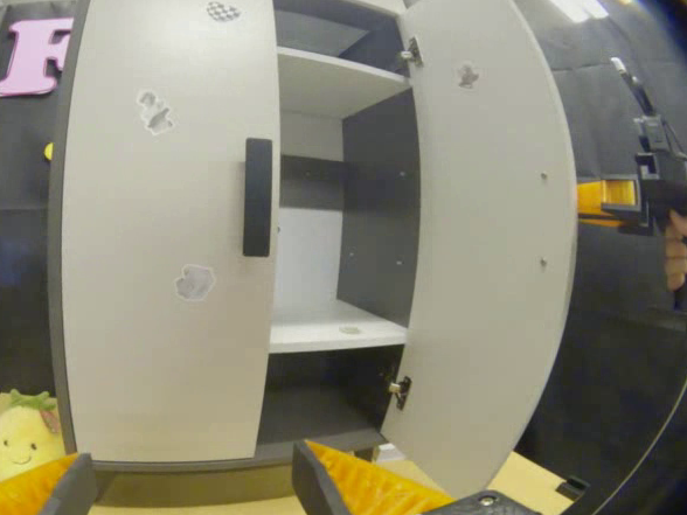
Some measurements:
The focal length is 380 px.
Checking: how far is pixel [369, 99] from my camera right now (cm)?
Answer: Approx. 64.5 cm.
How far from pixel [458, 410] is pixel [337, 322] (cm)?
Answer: Approx. 28.3 cm.
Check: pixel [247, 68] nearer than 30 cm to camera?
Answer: No.
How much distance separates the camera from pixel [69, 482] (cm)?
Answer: Approx. 8.3 cm.
